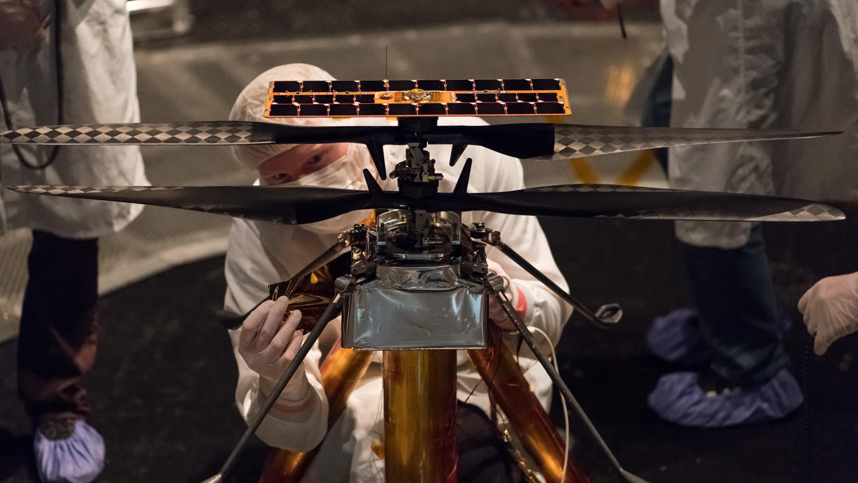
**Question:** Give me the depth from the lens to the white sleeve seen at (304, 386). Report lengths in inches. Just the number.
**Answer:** 78.4

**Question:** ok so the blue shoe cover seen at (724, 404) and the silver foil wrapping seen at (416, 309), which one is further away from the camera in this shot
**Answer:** blue shoe cover

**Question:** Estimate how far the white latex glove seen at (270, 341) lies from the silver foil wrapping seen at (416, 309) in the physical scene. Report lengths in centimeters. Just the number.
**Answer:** 25.9

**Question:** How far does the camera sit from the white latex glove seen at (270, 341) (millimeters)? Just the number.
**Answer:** 1860

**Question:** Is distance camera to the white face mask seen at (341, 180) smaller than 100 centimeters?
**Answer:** no

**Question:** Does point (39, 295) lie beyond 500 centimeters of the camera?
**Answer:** no

